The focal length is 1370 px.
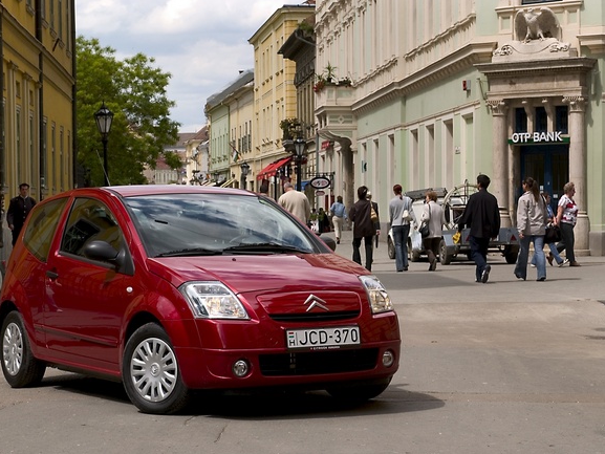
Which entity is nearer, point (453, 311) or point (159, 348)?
point (159, 348)

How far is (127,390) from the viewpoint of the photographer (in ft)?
28.8

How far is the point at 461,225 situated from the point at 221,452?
18990mm

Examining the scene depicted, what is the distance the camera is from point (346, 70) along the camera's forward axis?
59159 mm

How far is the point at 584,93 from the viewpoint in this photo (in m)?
34.3

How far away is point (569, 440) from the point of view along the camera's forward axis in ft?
25.1

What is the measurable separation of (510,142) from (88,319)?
2747 cm

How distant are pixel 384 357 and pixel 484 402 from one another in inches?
38.2

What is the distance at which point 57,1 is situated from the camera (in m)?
45.7

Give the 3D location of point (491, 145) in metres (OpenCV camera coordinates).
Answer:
(5.00, -2.17, 36.24)

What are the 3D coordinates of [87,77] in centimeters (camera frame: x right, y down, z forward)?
(-1226, -856, 7804)

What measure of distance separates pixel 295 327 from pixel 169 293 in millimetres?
807

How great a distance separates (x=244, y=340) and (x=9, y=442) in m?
1.51

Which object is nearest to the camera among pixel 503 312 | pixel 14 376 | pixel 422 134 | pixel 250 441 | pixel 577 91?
pixel 250 441

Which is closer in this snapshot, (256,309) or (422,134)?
(256,309)

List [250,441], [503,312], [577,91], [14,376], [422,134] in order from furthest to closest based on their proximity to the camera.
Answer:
1. [422,134]
2. [577,91]
3. [503,312]
4. [14,376]
5. [250,441]

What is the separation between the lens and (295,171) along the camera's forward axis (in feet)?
254

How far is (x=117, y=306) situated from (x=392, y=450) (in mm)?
2427

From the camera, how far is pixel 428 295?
2018cm

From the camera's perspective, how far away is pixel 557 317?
1687 centimetres

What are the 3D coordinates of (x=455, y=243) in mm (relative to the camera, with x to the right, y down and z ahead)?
(3499, 384, 31240)

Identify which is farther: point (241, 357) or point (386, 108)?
point (386, 108)

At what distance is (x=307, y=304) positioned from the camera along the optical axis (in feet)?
27.4
